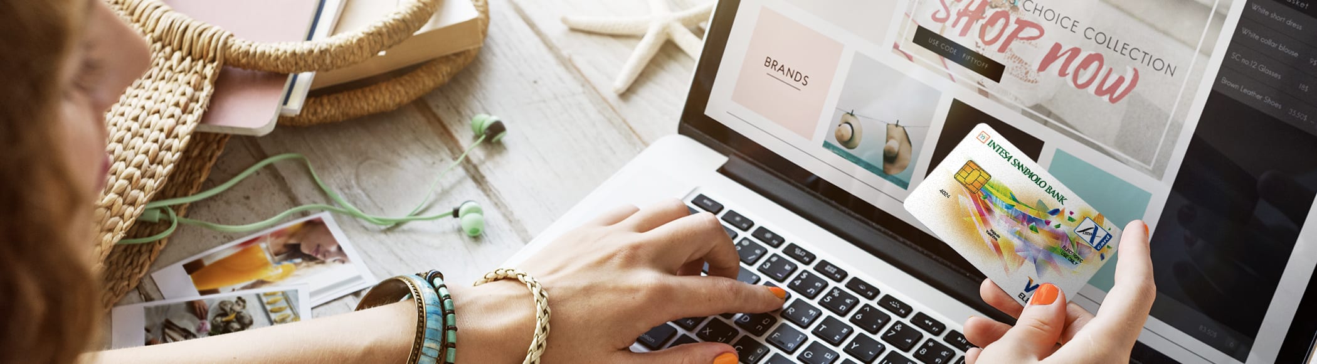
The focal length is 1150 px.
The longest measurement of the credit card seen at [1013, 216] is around 8 cm.
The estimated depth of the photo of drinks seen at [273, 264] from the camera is 56 cm.
